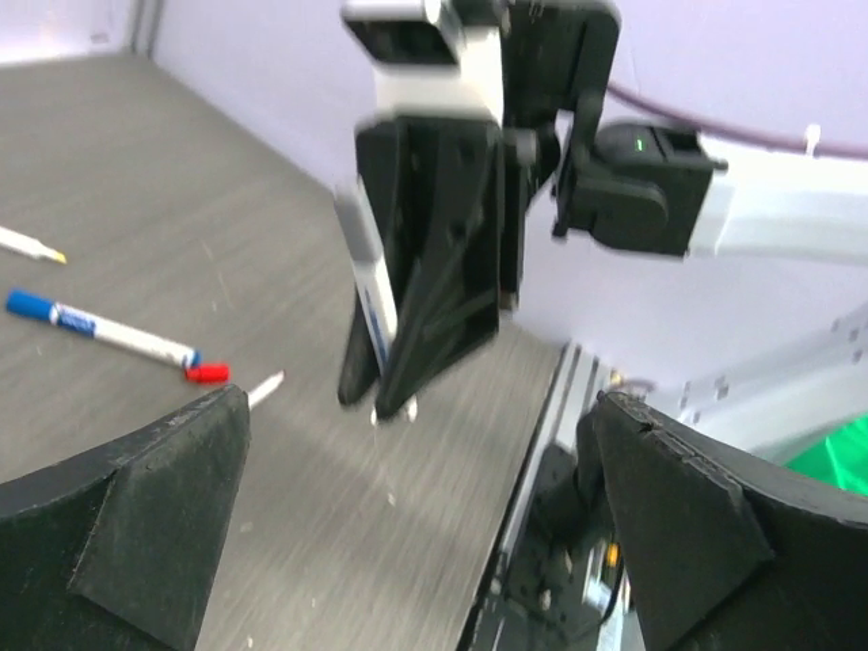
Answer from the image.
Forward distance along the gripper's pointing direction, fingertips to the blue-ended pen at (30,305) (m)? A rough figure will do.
0.21 metres in the pointing direction.

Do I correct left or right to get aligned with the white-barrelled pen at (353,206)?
My answer: left.

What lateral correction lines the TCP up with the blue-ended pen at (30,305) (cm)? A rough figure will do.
Close to 30 centimetres to the left.

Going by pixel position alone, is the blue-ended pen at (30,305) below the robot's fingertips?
No.

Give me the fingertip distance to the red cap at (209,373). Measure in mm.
That's about 371 millimetres.

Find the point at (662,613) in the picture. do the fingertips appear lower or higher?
In the picture, the fingertips appear higher than the point at (662,613).

